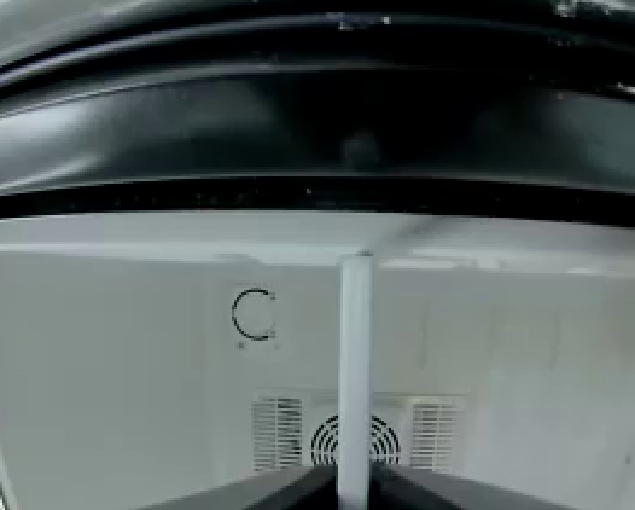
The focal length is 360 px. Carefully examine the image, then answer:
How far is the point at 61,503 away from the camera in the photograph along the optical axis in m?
0.340

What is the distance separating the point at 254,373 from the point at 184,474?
13.4 centimetres

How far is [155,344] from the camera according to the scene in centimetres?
31.8

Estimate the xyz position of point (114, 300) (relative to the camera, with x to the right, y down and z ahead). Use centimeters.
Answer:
(-19.1, 4.0, 32.0)

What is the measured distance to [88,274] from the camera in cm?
32.1

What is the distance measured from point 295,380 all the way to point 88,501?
0.307 meters

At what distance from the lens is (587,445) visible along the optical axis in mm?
262

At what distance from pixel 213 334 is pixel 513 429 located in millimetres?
285

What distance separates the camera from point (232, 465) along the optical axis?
31.7 centimetres

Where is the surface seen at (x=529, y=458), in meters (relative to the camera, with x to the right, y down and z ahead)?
(0.197, 0.187, 0.276)

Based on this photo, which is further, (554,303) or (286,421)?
(286,421)

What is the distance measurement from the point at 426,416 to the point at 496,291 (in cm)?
12.7

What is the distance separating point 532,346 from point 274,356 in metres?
0.226

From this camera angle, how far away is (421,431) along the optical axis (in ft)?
0.970

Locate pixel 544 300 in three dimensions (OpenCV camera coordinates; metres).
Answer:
(0.190, 0.036, 0.272)

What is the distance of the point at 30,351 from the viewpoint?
33.4 centimetres

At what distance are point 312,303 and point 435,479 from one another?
224 mm

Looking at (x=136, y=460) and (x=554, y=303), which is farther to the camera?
(x=136, y=460)

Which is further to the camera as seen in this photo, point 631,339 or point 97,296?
point 97,296

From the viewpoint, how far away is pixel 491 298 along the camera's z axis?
0.924ft

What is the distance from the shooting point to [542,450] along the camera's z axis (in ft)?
0.897
